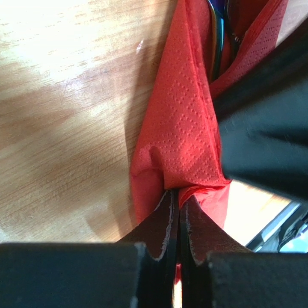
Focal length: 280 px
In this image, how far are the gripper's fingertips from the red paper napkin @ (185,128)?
~5.3 cm
